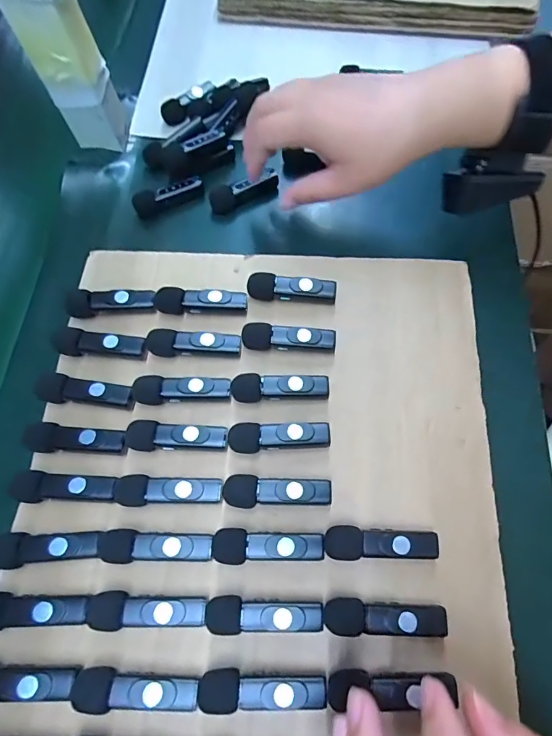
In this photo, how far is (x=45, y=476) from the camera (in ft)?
0.848

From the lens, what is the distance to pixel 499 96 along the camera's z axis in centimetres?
26.5

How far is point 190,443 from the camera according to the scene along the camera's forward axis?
0.259m

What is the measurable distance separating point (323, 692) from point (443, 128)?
13.57 inches

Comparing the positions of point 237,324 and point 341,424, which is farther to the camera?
point 237,324

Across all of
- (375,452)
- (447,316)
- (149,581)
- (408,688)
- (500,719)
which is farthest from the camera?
(447,316)

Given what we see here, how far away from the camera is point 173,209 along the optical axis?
1.290ft

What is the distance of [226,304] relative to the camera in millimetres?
303

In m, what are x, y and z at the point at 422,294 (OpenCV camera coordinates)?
(0.111, -0.055, 0.312)

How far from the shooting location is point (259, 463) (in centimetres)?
26.6

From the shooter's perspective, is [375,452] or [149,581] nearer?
[149,581]

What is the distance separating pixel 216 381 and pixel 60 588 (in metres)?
0.153

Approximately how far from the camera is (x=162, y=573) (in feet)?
0.793

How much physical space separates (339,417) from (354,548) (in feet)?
0.278

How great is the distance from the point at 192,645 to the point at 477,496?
19.1 cm

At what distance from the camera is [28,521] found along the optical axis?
25.2 centimetres

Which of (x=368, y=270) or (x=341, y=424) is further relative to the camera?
(x=368, y=270)

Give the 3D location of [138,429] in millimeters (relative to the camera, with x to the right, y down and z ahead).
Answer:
(-88, 40, 267)

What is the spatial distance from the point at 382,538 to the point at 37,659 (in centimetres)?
20.2

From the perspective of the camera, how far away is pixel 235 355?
0.293 meters

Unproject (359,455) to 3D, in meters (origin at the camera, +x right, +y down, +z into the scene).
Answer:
(0.056, 0.058, 0.267)

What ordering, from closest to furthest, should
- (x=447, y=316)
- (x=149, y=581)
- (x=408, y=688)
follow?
(x=408, y=688)
(x=149, y=581)
(x=447, y=316)

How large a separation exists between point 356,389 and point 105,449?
0.169 meters
